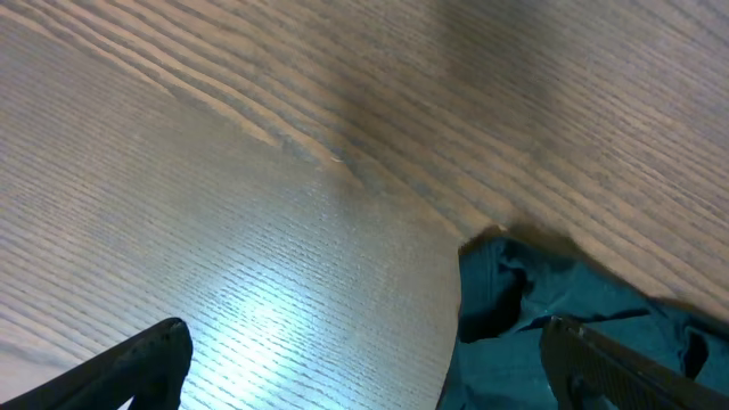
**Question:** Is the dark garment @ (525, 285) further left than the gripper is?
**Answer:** No

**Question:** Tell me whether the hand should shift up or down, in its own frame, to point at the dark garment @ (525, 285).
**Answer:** Down

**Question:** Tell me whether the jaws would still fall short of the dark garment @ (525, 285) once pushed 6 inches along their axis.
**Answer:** No

